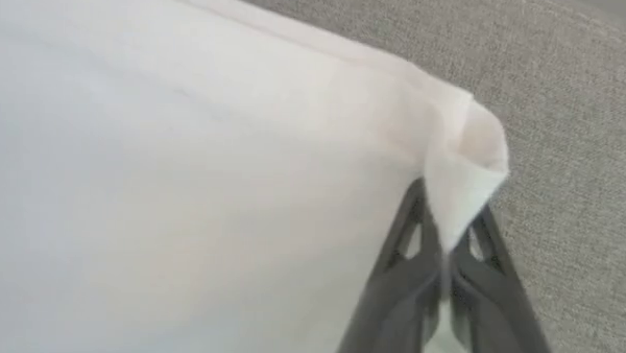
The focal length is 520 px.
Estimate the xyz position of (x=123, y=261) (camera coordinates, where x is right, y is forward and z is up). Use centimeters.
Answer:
(-4.5, 13.9, -2.1)

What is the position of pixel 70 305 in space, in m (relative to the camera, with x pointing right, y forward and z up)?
(-0.057, 0.141, -0.031)

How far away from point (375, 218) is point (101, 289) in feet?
0.226

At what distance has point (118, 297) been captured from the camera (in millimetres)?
139

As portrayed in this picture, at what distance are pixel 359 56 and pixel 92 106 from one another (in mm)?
71

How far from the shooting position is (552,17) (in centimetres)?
15.5

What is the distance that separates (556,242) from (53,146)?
13.7cm

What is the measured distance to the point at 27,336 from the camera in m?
0.141

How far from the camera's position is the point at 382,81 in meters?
0.124

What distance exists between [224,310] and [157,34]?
7.1 cm

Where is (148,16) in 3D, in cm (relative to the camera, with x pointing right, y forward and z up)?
(-4.1, 13.9, 4.1)

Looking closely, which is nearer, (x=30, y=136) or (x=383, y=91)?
(x=383, y=91)

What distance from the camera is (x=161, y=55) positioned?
0.140 m

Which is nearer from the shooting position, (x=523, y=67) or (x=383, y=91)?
(x=383, y=91)

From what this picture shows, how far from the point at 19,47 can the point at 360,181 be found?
3.80 inches

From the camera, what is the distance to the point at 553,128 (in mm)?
142

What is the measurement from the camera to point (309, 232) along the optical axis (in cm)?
13.2

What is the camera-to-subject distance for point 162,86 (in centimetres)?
14.2

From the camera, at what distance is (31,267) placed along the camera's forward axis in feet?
0.469

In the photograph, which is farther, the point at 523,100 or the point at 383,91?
the point at 523,100

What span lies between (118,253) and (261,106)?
50 mm
